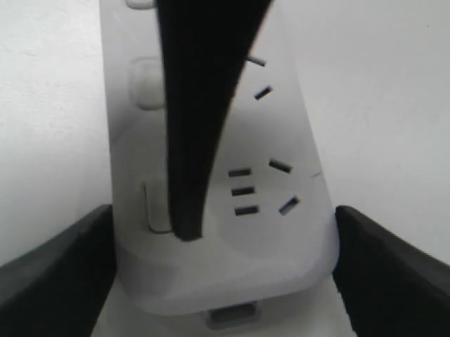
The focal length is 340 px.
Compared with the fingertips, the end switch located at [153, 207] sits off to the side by 22 mm left.
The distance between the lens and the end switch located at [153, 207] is 103 mm.
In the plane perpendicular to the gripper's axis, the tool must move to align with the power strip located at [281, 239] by 16 mm right and 12 mm up.
